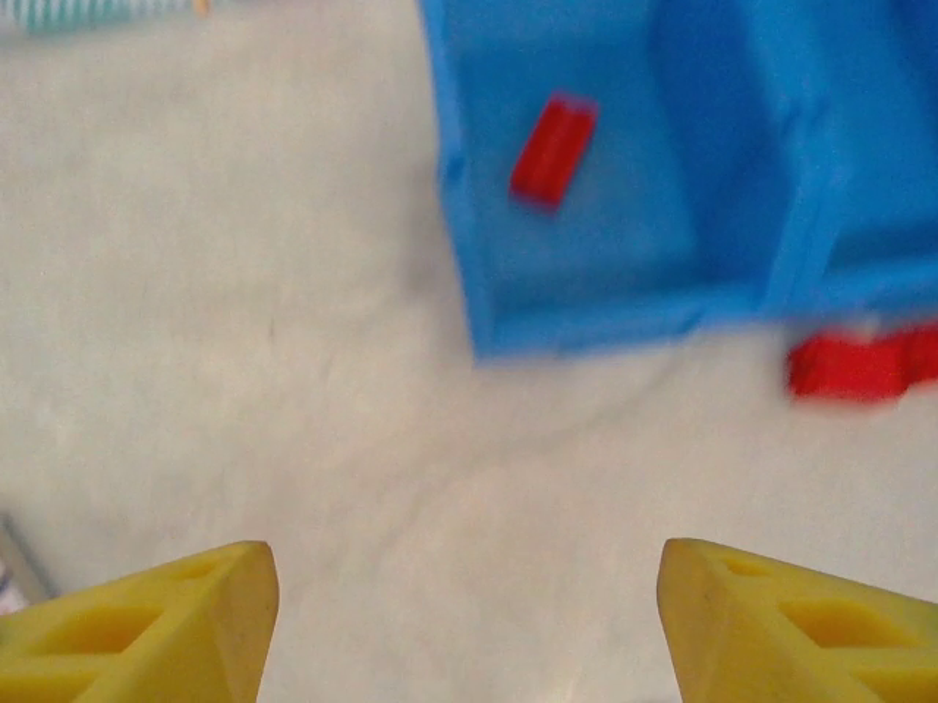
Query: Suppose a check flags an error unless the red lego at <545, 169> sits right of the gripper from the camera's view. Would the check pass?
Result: yes
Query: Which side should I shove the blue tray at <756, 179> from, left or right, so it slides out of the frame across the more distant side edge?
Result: right
